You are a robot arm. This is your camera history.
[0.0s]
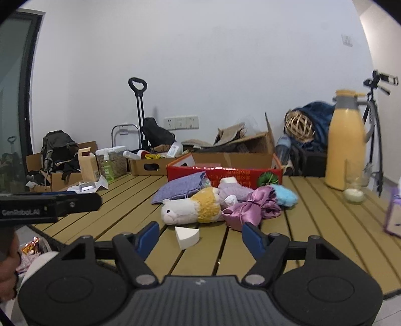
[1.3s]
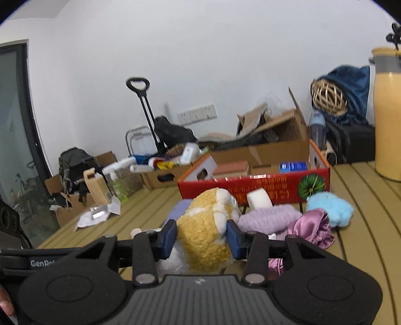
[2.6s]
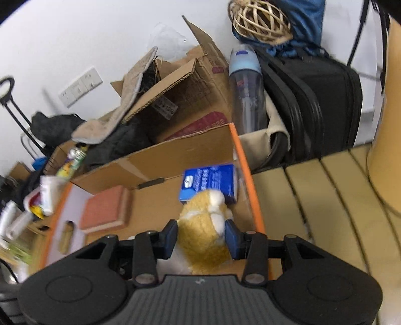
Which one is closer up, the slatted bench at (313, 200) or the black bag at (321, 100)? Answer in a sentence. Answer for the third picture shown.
The nearer one is the slatted bench.
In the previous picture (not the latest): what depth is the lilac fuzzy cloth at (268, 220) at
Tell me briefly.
Close to 25.4 cm.
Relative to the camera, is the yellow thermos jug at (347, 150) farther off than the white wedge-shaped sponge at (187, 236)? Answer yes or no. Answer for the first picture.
Yes
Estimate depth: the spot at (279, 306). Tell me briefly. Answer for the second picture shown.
Roughly 4.2 cm.
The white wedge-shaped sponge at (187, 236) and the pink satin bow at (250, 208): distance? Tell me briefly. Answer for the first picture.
approx 12.4 cm
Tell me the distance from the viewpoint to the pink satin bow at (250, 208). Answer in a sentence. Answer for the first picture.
The camera is 32.7 cm from the pink satin bow at (250, 208).
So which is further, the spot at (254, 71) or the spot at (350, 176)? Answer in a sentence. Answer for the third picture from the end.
The spot at (254, 71) lies farther out.
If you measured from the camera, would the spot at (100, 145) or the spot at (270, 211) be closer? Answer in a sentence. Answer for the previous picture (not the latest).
The spot at (270, 211) sits closer.
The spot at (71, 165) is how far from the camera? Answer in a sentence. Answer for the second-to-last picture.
The depth is 134.8 cm.
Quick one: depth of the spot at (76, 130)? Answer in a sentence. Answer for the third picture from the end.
That's 152.5 cm.
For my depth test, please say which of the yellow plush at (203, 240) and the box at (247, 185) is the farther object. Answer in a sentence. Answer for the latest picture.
The box is further.
